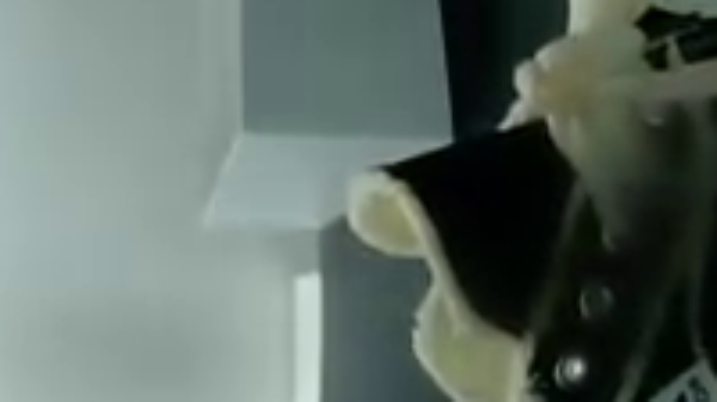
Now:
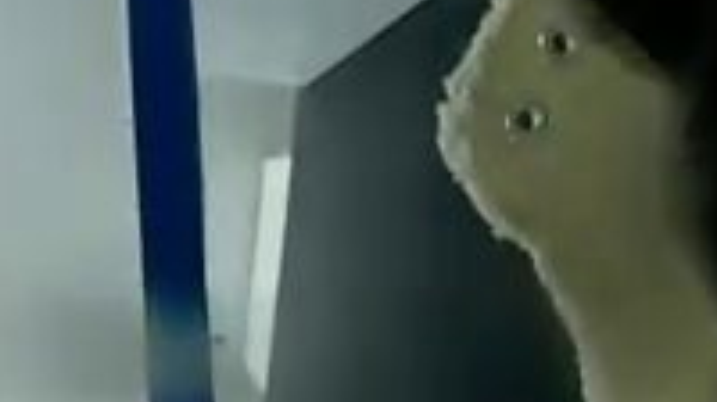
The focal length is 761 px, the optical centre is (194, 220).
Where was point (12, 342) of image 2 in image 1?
out of view
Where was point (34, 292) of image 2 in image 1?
out of view
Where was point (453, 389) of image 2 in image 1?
out of view
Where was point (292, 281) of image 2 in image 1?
out of view
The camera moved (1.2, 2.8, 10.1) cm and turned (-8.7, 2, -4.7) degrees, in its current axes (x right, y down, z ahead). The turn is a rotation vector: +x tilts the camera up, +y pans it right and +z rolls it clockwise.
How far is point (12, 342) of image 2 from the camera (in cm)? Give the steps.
Match in image 1: out of view, so can't triangulate
Depth by eye ≈ 161.9 cm
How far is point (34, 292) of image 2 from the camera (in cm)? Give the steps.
Match in image 1: out of view, so can't triangulate
Depth by eye ≈ 161.6 cm
